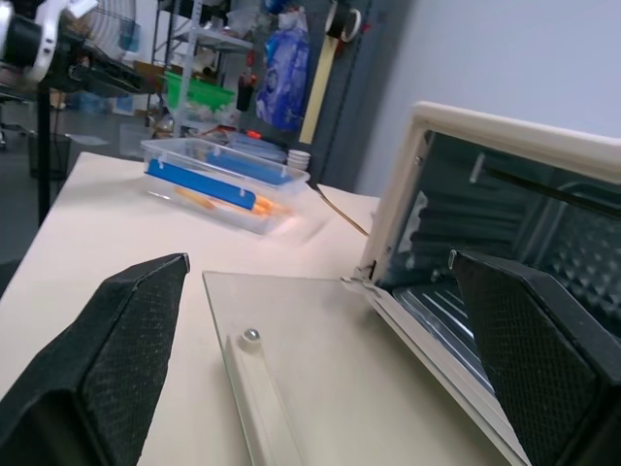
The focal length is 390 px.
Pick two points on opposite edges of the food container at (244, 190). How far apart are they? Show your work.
True span ≈ 24.5 cm
Endpoints: (145, 159), (298, 208)
Span in pixels = √((298 - 145)² + (208 - 159)²) = 161 px
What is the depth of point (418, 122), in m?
0.298
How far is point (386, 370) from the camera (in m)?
0.278
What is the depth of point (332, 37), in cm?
104.2
